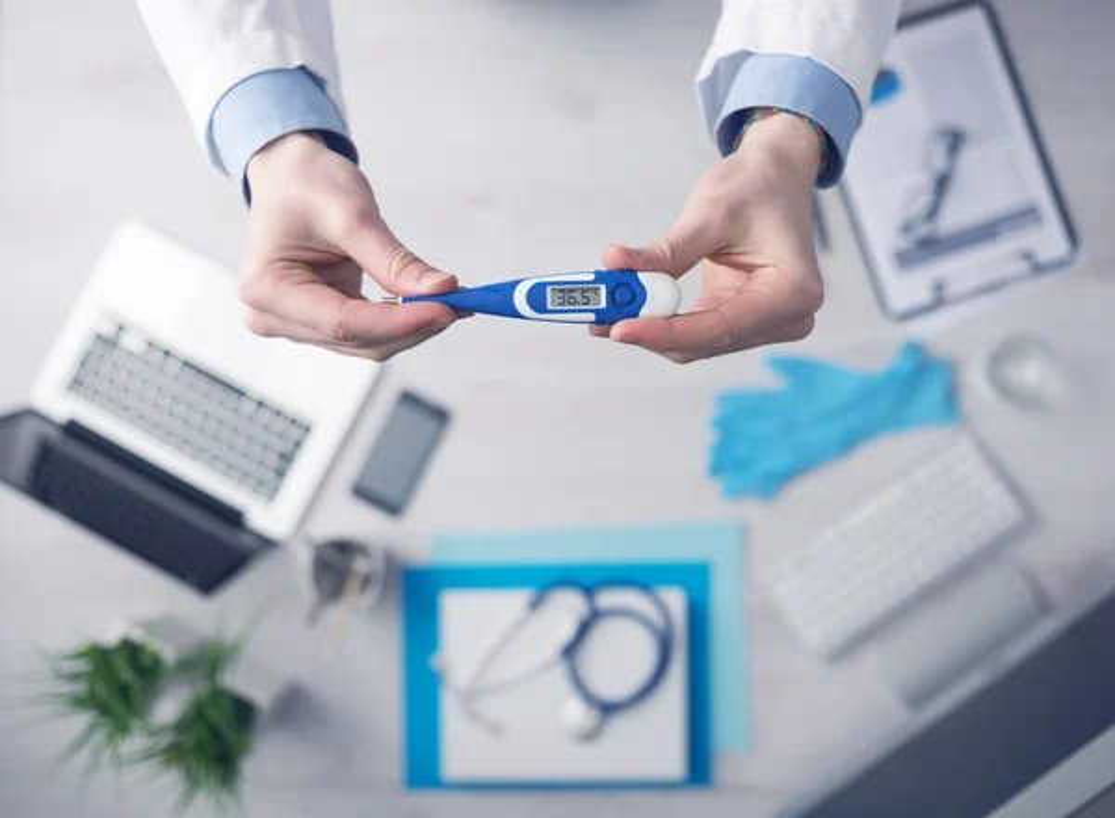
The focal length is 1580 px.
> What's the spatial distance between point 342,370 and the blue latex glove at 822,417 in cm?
About 52cm.
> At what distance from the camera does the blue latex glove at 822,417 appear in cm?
About 172cm.
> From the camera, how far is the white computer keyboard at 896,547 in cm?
About 171cm.
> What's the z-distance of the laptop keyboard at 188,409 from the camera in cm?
About 170cm.
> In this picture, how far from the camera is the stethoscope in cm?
About 171cm.
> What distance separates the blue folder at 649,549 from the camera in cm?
About 173cm.
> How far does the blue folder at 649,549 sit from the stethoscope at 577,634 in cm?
About 12cm.
